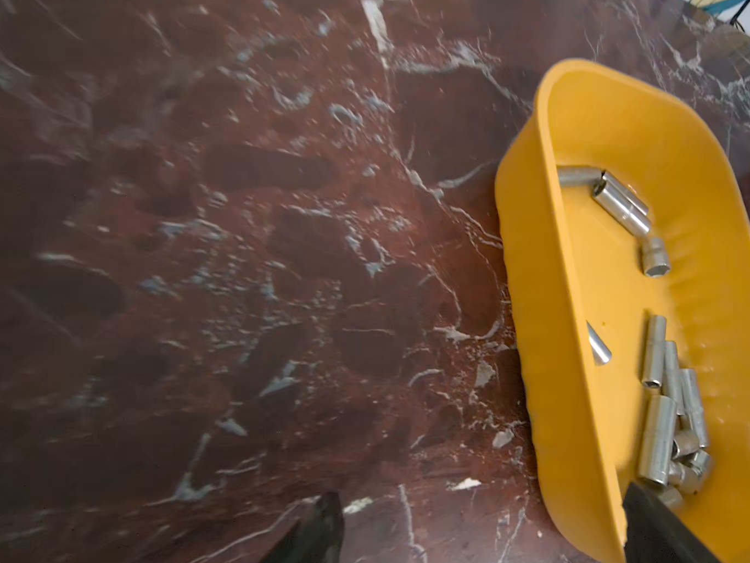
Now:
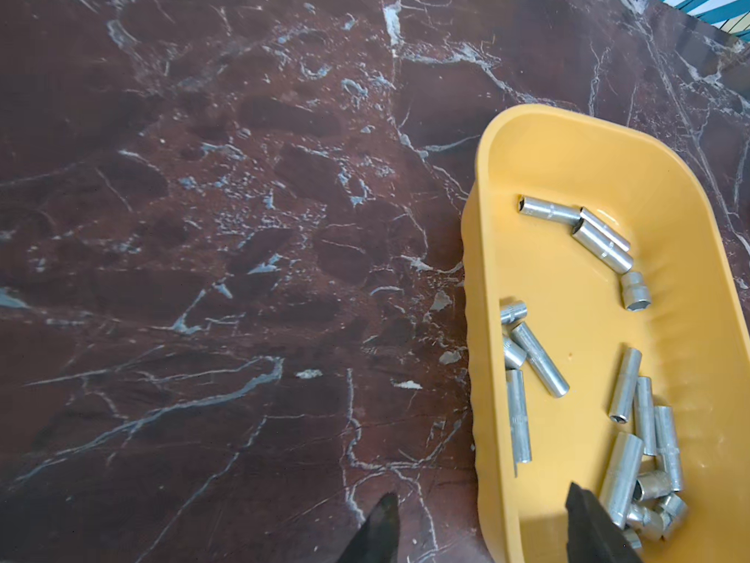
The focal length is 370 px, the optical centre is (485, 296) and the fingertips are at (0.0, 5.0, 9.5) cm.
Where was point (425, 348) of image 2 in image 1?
[477, 435]
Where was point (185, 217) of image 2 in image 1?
[161, 337]
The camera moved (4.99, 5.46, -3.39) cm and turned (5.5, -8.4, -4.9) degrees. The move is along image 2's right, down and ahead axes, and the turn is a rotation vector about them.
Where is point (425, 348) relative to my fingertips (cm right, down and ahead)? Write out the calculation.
Same point in image 1: (477, 435)
Lens distortion: small
With the camera's turn undone = (477, 435) rotated by (-5.5, 8.4, 4.9) degrees = (518, 479)
Shift in y = 479 - 348 = 131 px
Pixels from centre = 479 - 296 = 183 px
Depth = (focal length * move down - pixels from centre * move ahead) / shift = (370 * 5.46 - 183 * (-3.39)) / 131 = (2020.2 - (-620.37)) / 131 = 2640.57 / 131 = 20.2 cm
Right of the camera = (x - centre x) * depth / focal length = (425 - 485) * 20.2 / 370 = -3.3 cm
Down from the camera = (y - centre y) * depth / focal length = (348 - 296) * 20.2 / 370 = 2.8 cm
From the fingertips = (right, down, depth) - fingertips = (-3.3, 2.8, 20.2) - (0.0, 5.0, 9.5) = (-3.3, -2.2, 10.7) cm
Between the fingers? no
